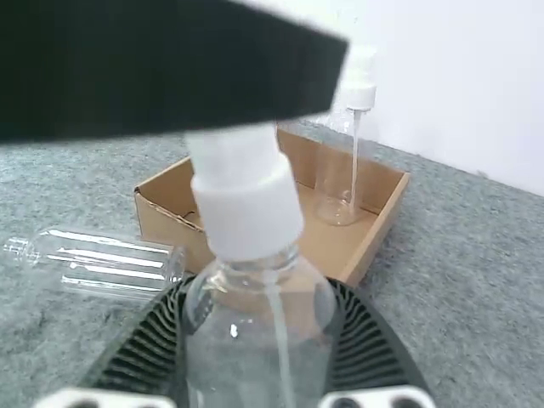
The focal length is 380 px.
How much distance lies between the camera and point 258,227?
0.284ft

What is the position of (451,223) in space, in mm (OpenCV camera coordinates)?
(161, 18, 360)

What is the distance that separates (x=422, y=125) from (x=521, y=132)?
0.108m

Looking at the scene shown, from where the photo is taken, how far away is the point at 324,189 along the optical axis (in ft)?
1.216

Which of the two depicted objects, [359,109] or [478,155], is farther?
[478,155]

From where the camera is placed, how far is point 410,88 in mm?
475

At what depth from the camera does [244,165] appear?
8.0 centimetres

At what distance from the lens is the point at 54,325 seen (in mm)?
242

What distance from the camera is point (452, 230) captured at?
353 millimetres

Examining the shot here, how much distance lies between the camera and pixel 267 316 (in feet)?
0.304

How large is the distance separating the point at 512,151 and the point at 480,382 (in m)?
0.319

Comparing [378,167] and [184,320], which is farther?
[378,167]

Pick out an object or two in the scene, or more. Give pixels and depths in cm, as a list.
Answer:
- bottle (251, 290): 9.3 cm

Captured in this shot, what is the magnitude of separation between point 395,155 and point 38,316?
38.7 cm

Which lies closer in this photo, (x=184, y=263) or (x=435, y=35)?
(x=184, y=263)

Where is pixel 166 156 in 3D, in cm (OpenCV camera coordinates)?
(-12.4, -5.2, 42.0)

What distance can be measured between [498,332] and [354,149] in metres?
0.179

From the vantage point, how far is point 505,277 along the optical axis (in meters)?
0.309
